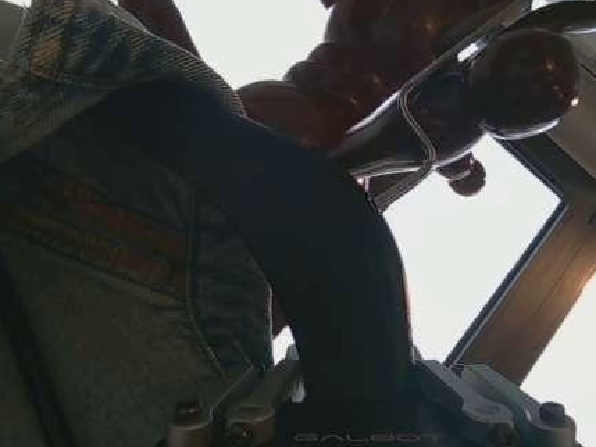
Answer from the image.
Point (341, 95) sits 26.1 centimetres from the camera.
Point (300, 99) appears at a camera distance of 25.9 centimetres.
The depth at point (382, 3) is 26.4 centimetres.
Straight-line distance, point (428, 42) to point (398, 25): 1.7 centimetres.
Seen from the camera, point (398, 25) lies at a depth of 26.1 centimetres.
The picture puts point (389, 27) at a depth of 26.2 centimetres.
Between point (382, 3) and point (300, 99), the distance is 6.3 centimetres.
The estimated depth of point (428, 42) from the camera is 26.1 centimetres.
